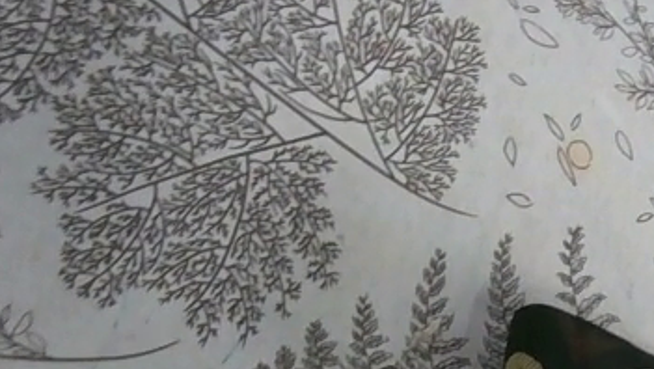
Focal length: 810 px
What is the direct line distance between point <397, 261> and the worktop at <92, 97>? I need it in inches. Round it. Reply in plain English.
Approximately 3 inches.
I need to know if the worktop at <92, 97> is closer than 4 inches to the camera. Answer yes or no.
no
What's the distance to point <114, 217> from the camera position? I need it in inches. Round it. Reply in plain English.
Around 7 inches.
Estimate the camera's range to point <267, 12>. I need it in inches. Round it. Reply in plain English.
That's 7 inches.
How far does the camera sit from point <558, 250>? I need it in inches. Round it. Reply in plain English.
Roughly 8 inches from the viewpoint.
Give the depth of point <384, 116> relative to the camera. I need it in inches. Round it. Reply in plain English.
It's roughly 7 inches from the lens.
